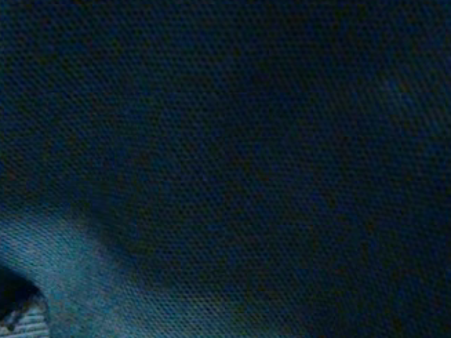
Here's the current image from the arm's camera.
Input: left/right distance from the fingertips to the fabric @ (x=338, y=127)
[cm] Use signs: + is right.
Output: 1.3
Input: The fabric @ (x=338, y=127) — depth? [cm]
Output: 7.7
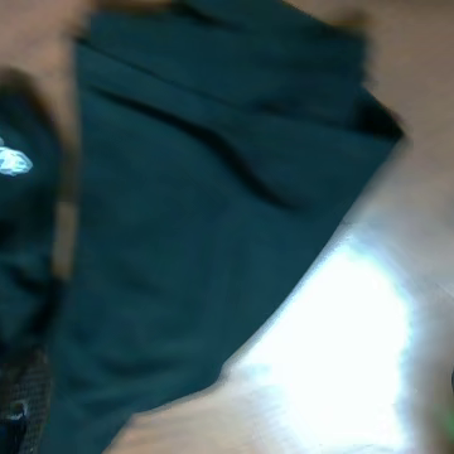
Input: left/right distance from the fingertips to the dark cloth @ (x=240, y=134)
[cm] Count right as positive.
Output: -0.6
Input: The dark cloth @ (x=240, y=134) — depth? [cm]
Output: 25.1
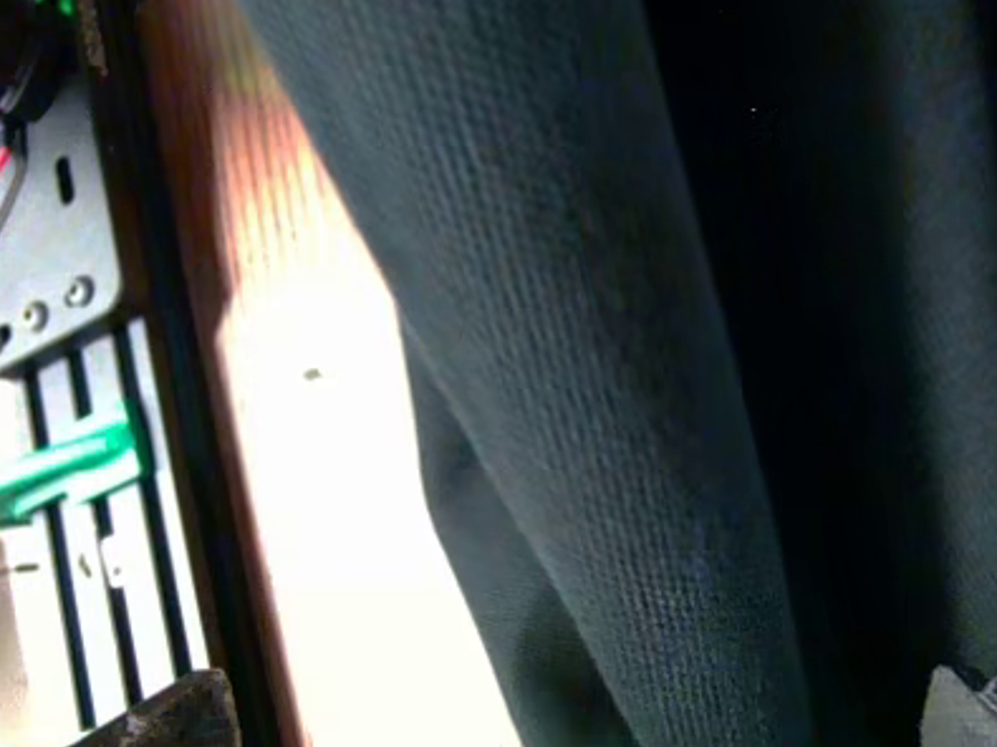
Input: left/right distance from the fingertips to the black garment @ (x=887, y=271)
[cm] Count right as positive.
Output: 6.4
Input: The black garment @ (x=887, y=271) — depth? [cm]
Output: 16.8
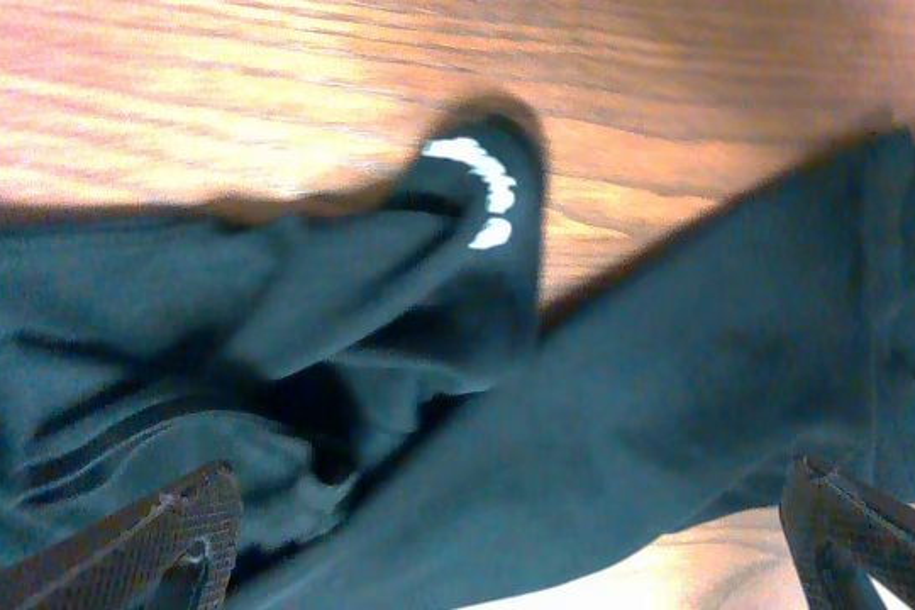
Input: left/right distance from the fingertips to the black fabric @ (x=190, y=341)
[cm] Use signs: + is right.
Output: -13.8
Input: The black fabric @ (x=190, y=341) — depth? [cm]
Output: 23.7
